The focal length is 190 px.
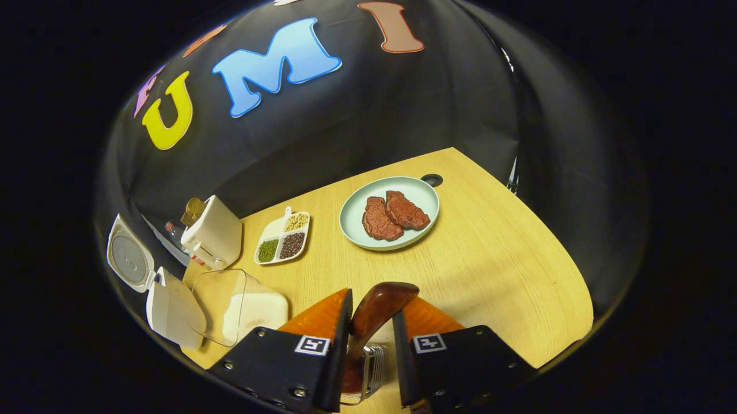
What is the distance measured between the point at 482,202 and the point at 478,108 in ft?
1.26

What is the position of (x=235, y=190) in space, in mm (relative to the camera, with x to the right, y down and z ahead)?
(-445, -76, 489)

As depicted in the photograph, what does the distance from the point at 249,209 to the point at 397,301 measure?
24.77 inches

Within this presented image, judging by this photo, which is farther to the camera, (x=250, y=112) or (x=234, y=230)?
(x=234, y=230)

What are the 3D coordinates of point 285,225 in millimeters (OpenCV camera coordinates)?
(-210, 42, 427)

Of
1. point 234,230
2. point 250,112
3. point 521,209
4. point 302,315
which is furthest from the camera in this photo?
point 234,230

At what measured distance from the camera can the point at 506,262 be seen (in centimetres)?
20.5

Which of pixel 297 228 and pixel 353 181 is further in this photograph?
pixel 353 181

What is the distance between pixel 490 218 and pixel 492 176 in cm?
13.8

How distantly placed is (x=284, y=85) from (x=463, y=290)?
60.9 cm

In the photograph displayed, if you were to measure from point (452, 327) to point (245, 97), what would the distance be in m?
0.62

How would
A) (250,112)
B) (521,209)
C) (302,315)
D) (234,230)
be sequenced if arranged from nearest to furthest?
(302,315)
(521,209)
(250,112)
(234,230)

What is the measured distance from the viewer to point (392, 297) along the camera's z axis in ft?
0.32

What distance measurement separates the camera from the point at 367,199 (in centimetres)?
39.0

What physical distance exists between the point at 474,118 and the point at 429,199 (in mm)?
393

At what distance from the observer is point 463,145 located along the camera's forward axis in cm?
52.6

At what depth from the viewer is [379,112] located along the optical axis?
1.416 feet

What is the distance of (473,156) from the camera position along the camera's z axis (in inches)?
21.17

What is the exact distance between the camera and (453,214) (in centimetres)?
30.7

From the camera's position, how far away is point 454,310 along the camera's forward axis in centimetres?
18.8

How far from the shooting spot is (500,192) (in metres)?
0.30

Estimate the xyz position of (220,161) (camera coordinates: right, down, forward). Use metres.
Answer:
(-0.466, -0.175, 0.413)

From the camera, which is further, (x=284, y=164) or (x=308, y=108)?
(x=284, y=164)
